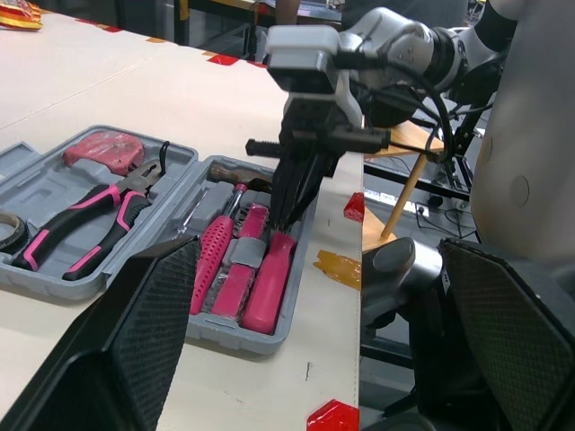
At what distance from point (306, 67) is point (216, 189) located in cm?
14.7

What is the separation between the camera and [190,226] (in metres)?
0.29

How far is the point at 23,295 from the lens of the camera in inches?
8.59

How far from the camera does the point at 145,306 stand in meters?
0.07

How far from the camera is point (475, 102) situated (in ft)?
1.30

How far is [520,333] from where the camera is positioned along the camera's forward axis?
68 mm

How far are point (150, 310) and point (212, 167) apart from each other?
295 millimetres

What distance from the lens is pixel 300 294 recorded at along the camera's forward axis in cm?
27.1

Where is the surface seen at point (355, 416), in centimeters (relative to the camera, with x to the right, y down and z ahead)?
(3.9, 12.2, 21.0)

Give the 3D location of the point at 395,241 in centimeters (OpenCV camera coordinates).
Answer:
(13.6, 3.6, 46.0)

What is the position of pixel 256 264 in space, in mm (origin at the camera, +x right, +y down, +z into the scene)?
(-25, 37, 261)

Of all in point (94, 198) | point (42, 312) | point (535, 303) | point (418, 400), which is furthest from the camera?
point (418, 400)

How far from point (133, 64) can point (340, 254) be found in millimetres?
485

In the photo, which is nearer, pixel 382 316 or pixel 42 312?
pixel 42 312

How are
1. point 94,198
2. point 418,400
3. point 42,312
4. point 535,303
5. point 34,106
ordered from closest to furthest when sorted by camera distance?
point 535,303
point 42,312
point 94,198
point 418,400
point 34,106

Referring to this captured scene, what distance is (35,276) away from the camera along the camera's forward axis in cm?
21.5

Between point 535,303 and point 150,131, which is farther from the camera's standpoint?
point 150,131

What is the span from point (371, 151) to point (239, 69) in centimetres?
47.3

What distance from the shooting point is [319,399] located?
211 millimetres

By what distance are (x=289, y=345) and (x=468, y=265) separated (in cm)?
17.0

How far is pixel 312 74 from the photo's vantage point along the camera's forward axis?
0.751 ft

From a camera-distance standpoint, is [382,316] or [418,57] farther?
[382,316]

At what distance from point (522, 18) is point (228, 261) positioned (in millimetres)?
301
